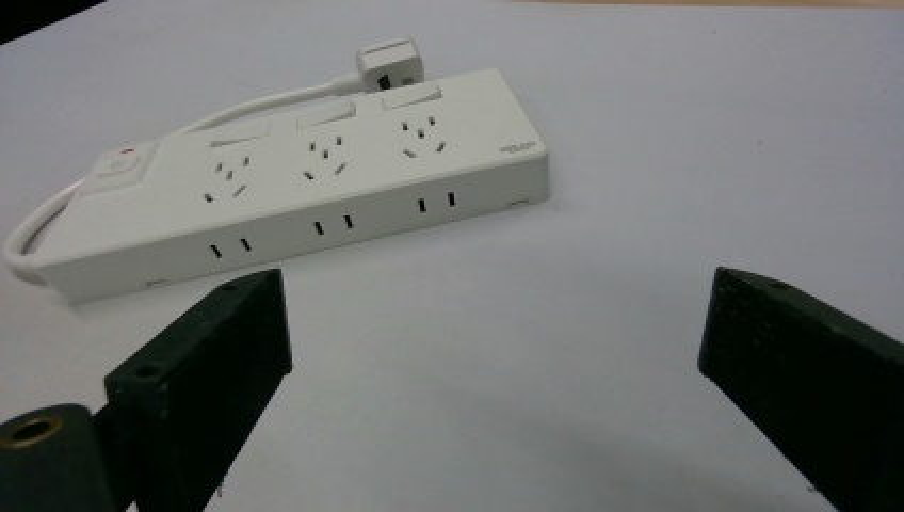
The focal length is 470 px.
<question>What's the span of the power strip seen at x=280, y=186 along its longest direction?
(A) 8.2 inches (B) 17.6 inches</question>
<answer>A</answer>
<question>distance from camera to the power strip seen at x=280, y=186?
(A) 5.0 inches (B) 11.7 inches (C) 7.6 inches (D) 17.9 inches</question>
<answer>C</answer>
